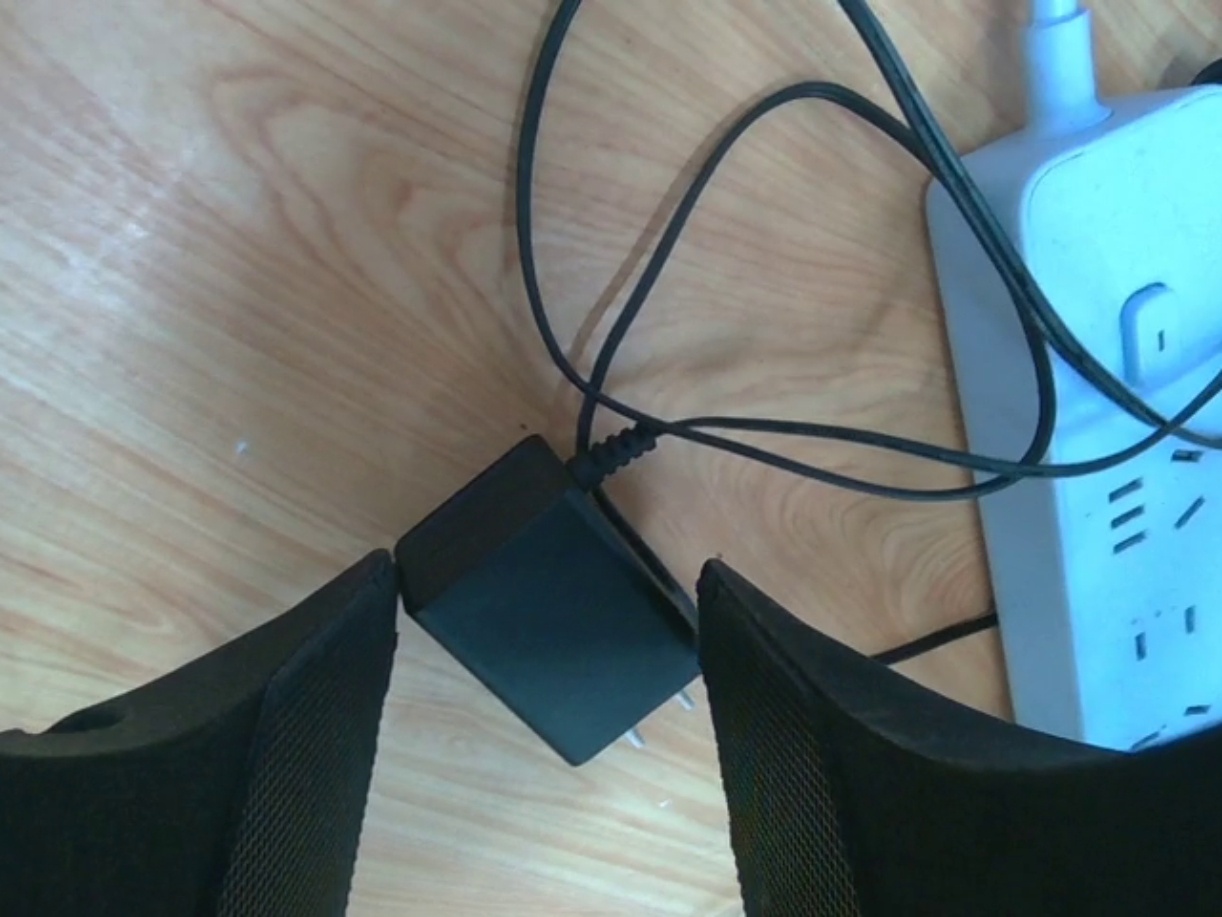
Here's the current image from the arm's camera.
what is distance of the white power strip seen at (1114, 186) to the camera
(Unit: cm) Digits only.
13.2

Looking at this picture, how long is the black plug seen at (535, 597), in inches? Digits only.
2.1

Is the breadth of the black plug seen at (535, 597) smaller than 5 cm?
yes

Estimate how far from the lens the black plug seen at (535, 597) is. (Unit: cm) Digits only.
13.6

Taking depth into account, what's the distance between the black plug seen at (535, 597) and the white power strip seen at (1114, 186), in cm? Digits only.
11.5

